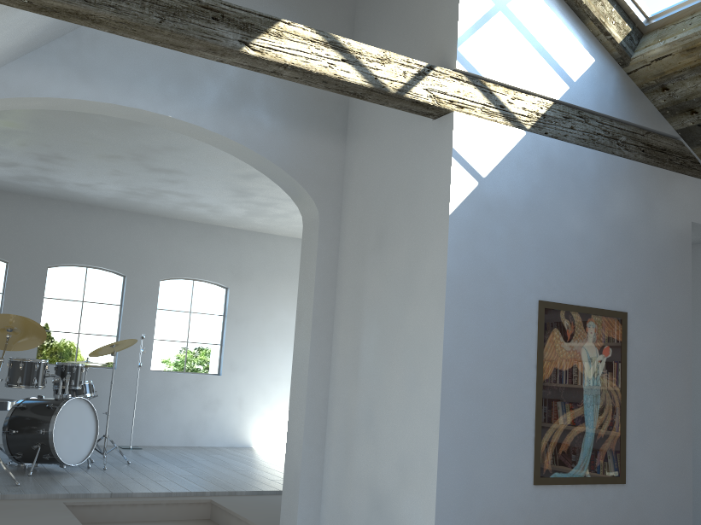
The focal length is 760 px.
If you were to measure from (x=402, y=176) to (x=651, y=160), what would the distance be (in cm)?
175

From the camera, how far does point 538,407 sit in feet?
14.3

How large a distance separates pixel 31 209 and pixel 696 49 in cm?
754

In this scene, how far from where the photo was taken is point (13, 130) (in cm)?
646

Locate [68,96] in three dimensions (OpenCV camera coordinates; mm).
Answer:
(-1671, -988, 4472)

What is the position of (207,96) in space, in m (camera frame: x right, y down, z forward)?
(-0.93, -1.08, 4.90)

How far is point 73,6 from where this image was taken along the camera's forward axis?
3.31 meters

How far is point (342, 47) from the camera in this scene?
396 centimetres

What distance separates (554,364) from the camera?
445cm

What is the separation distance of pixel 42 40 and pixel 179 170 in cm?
316

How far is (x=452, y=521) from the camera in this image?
400cm

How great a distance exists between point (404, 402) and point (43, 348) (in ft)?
20.7

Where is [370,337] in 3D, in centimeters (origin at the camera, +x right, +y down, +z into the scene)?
(12, 47, 475)

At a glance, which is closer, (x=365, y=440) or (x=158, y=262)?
(x=365, y=440)

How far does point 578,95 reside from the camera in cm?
477

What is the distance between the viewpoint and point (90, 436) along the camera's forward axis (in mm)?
7206

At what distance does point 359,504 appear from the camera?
4.62 metres

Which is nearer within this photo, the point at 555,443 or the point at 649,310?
the point at 555,443

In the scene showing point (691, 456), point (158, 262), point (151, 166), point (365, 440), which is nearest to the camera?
point (365, 440)

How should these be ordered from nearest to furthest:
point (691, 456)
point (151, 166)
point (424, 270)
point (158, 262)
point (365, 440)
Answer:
point (424, 270) < point (365, 440) < point (691, 456) < point (151, 166) < point (158, 262)

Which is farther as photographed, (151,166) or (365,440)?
(151,166)

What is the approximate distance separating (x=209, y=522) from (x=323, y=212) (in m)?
2.79

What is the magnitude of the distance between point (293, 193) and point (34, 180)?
14.1 feet
